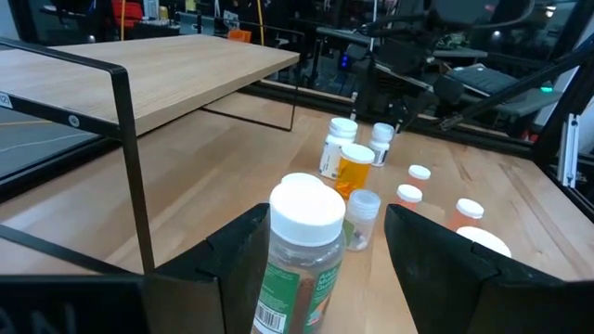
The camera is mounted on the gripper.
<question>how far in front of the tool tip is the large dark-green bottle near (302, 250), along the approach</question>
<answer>6.0 cm</answer>
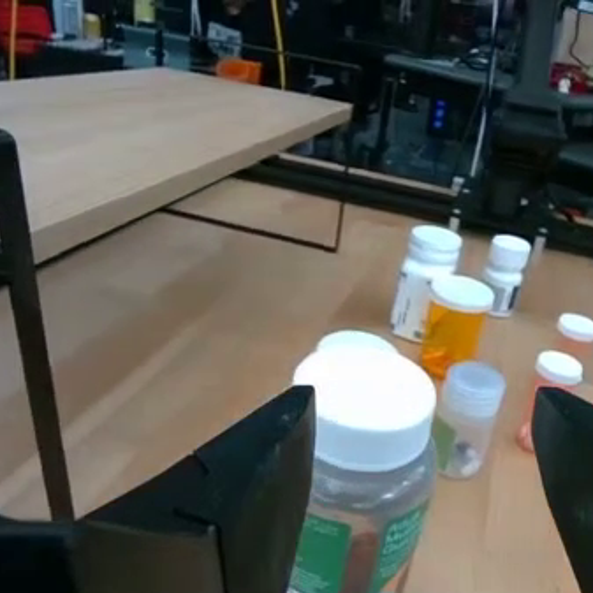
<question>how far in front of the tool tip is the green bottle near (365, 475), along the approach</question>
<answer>5.9 cm</answer>
